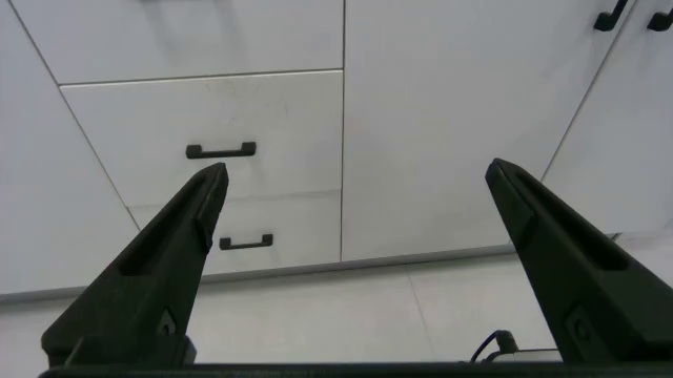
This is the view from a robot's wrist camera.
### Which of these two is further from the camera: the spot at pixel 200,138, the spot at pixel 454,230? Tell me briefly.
Looks like the spot at pixel 454,230.

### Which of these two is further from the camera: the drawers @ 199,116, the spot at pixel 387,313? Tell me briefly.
Looks like the spot at pixel 387,313.

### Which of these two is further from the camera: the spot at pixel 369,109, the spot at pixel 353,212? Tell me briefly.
Looks like the spot at pixel 353,212.

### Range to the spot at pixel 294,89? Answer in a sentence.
It's roughly 479 mm from the lens.

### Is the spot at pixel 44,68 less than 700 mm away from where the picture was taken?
yes

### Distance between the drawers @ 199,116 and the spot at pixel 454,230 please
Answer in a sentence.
They're about 545 mm apart.

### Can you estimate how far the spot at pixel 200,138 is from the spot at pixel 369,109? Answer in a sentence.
My estimate is 256 mm.

